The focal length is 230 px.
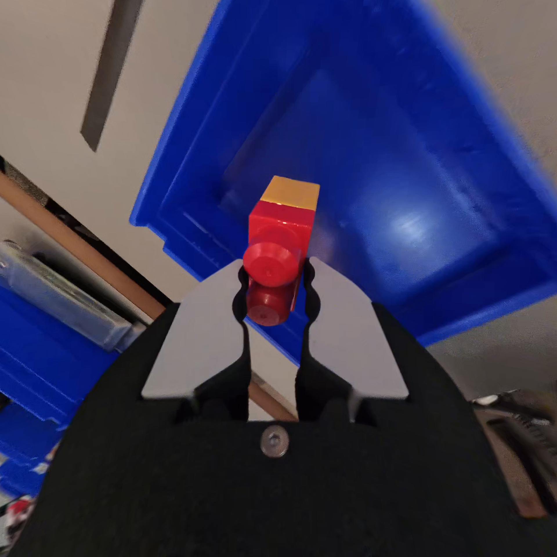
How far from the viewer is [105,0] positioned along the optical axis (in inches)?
8.26

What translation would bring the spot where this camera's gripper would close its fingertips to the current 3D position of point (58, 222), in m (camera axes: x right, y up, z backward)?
(-0.341, 0.077, -0.220)

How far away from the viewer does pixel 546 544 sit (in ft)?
1.35

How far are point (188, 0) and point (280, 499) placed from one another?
0.32 m

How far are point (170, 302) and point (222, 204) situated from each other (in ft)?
0.75

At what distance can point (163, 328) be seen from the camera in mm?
81

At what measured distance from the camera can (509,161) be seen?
120 millimetres

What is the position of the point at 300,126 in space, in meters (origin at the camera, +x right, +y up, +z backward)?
(0.020, 0.142, -0.218)

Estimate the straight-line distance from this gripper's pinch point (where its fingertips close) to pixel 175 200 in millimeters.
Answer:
139

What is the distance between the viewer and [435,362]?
0.07 metres

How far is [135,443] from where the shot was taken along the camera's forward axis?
52 mm

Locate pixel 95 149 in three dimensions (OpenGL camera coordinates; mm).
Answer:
(-226, 158, -287)

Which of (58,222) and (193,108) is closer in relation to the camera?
(193,108)

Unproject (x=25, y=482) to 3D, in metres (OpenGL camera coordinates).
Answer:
(-1.146, -0.924, -1.059)

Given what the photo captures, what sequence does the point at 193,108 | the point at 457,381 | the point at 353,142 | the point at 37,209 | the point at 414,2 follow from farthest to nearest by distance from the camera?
the point at 37,209
the point at 457,381
the point at 353,142
the point at 193,108
the point at 414,2

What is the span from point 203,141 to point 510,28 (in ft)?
0.74

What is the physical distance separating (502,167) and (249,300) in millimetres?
157

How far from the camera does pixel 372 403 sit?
0.06m

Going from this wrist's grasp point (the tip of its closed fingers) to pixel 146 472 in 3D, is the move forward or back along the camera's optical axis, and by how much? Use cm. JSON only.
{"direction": "back", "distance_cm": 9.9}

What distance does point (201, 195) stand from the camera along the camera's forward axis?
25.4cm

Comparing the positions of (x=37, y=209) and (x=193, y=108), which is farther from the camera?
(x=37, y=209)

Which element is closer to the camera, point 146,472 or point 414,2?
point 146,472

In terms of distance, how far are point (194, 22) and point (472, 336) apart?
0.43 metres

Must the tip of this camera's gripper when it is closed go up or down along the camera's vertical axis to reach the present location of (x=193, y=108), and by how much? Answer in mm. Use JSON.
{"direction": "up", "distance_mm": 101}

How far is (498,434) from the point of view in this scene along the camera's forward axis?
1356 millimetres

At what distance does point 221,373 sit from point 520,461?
2.10 m

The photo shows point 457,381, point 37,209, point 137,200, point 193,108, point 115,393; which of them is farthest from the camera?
point 37,209
